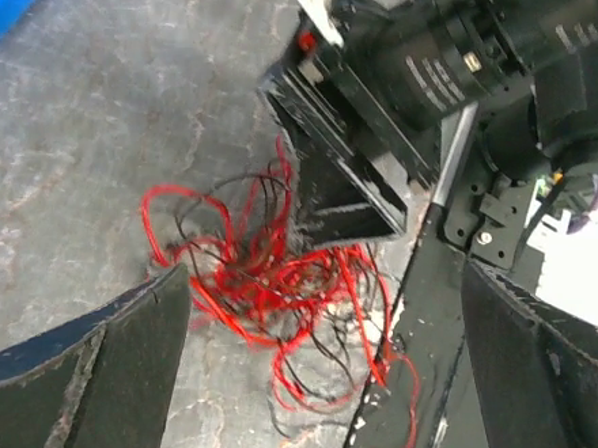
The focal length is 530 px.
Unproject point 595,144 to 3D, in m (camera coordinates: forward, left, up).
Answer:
(0.313, -0.182, 0.049)

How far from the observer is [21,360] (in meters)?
0.09

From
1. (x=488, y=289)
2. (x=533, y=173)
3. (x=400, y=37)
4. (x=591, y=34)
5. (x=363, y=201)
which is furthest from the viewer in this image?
(x=533, y=173)

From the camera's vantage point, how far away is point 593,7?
0.18 meters

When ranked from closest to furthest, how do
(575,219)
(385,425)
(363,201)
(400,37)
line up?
(400,37) → (363,201) → (385,425) → (575,219)

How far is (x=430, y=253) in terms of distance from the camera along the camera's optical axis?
405 millimetres

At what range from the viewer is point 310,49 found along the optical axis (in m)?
0.22

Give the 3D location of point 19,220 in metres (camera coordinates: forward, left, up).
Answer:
(0.327, 0.167, 0.002)

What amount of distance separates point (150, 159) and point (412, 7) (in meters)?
0.20

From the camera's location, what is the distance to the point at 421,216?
0.41 m

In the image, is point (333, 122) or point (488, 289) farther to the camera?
point (333, 122)

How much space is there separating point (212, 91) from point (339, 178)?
16.0 cm

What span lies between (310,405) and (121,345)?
27.9 centimetres

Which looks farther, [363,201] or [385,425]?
[385,425]

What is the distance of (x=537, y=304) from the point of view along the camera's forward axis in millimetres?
108

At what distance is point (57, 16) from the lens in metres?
0.35

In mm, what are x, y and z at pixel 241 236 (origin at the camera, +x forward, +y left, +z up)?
(364, 39, -9)

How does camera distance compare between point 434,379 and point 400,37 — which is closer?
point 400,37

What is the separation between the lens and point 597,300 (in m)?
0.44

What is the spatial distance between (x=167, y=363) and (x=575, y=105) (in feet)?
0.95

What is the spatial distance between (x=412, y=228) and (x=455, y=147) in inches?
3.22

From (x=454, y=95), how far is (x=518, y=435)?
0.16 m

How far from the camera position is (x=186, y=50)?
0.38 meters
